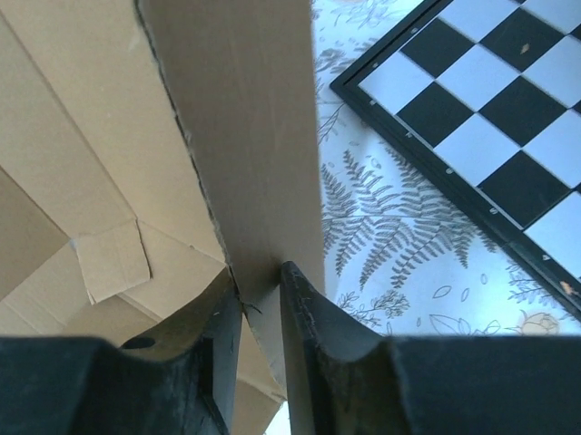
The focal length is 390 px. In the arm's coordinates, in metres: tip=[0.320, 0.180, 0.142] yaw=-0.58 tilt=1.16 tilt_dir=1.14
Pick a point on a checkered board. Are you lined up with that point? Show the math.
Checkered board: pixel (495, 86)
Where the gripper would land if lowered vertically: (260, 270)
Offset right in the image ≈ 0.119 m
Offset up in the image ≈ 0.126 m
Image right, in the arm's axes = (cos(yaw), sin(yaw)) = (cos(-0.58), sin(-0.58)) = (0.836, -0.548)
Image up, in the arm's axes = (-sin(yaw), cos(yaw)) = (0.548, 0.836)
Move = offset right * image right + offset up * image up = 0.119 * (0.836, -0.548) + 0.126 * (0.548, 0.836) = (0.169, 0.040) m
Target = tip + move = (0.320, 0.180) + (0.169, 0.040) = (0.489, 0.220) m
Distance to move = sqrt(0.169^2 + 0.040^2) = 0.174 m
Lined up (within 0.02 m)? 0.174 >= 0.02, so no
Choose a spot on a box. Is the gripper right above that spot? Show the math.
Box: pixel (96, 144)
Where the gripper would land if lowered vertically: (260, 270)
Offset right in the image ≈ -0.135 m
Offset up in the image ≈ 0.099 m
Image right, in the arm's axes = (cos(yaw), sin(yaw)) = (cos(-0.58), sin(-0.58)) = (0.836, -0.548)
Image up, in the arm's axes = (-sin(yaw), cos(yaw)) = (0.548, 0.836)
Move = offset right * image right + offset up * image up = -0.135 * (0.836, -0.548) + 0.099 * (0.548, 0.836) = (-0.059, 0.157) m
Target = tip + move = (0.320, 0.180) + (-0.059, 0.157) = (0.261, 0.337) m
Distance to move = sqrt((-0.059)^2 + 0.157^2) = 0.168 m
Lined up (within 0.02 m)? 0.168 >= 0.02, so no
